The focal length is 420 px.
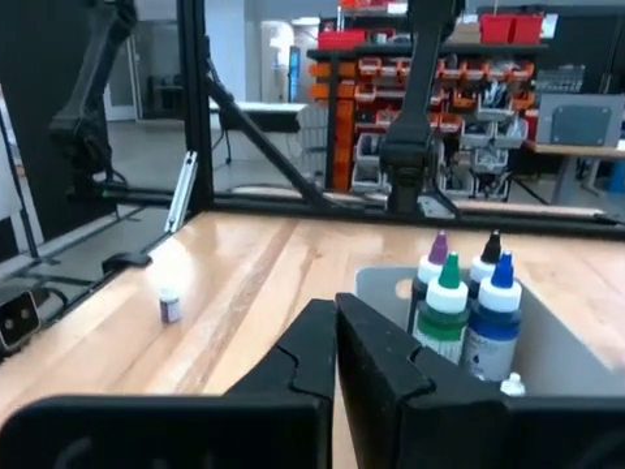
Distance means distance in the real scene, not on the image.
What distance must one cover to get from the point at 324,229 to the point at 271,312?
266mm

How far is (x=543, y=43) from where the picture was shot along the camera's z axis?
1989 mm

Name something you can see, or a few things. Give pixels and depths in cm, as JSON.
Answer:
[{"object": "tray", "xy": [383, 289], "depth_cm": 37.7}]

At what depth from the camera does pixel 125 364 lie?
362 mm

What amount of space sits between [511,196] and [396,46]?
1080 mm

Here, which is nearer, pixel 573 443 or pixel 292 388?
pixel 573 443

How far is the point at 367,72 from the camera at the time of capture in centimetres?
233.8

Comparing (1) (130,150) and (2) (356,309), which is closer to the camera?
(2) (356,309)

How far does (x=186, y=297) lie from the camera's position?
47.5cm

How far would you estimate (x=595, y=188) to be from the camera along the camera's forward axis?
339.6 centimetres

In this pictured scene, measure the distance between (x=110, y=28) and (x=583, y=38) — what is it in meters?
3.994

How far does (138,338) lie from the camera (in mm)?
397

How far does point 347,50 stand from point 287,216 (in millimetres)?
1930

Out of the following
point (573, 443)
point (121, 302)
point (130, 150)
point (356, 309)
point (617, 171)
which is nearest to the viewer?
point (573, 443)

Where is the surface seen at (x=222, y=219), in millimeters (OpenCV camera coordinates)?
(-159, -26, 730)

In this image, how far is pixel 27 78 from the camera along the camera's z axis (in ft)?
7.337

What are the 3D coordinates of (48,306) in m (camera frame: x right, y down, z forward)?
(-0.288, 0.079, 0.443)

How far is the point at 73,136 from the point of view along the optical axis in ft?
2.308
